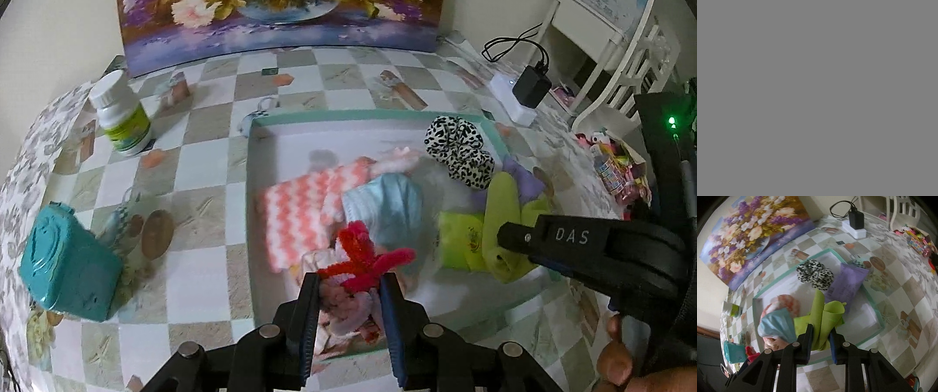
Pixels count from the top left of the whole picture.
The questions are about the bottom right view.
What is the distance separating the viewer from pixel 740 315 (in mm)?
308

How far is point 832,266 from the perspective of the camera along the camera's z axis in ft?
0.76

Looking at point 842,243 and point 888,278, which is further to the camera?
point 842,243

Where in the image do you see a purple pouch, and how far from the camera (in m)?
(847, 285), 0.166 m

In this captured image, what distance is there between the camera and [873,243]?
224mm

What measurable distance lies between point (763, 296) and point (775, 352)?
259 millimetres

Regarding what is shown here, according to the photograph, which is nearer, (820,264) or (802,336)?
(802,336)

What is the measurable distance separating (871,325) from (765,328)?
20.9 centimetres

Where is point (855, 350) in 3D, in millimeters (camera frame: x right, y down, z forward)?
(31, 42, 68)

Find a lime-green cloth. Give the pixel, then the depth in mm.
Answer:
(825, 315), 106 mm

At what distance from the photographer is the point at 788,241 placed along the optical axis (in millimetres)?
347

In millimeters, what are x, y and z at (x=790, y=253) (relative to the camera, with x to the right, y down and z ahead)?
(-108, -182, 305)

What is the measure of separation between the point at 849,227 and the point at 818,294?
0.31 m

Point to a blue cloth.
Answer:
(776, 325)

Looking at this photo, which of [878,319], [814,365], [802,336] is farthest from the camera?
[814,365]

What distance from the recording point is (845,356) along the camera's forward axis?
0.07 meters

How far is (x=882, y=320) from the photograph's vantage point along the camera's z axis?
13.6cm

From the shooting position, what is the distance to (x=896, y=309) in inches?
6.17

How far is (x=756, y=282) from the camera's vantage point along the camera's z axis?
327 millimetres

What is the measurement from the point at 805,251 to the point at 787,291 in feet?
0.51
